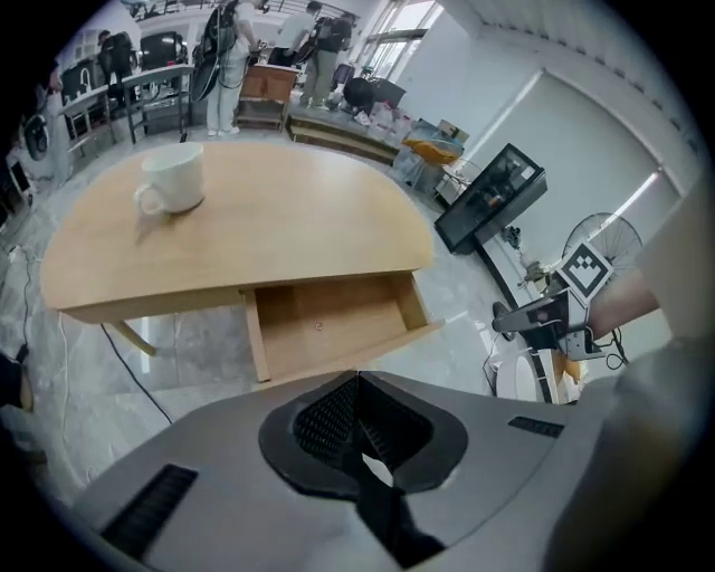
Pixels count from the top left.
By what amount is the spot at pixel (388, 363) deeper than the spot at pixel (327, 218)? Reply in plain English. 0.397 m farther.
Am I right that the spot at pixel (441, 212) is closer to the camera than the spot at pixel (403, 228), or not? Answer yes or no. no
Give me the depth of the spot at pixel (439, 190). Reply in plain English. Looks like 2.177 m.
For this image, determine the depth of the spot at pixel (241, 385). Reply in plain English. The spot at pixel (241, 385) sits about 0.456 m away.
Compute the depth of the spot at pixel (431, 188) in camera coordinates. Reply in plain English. 2.154 m or so.
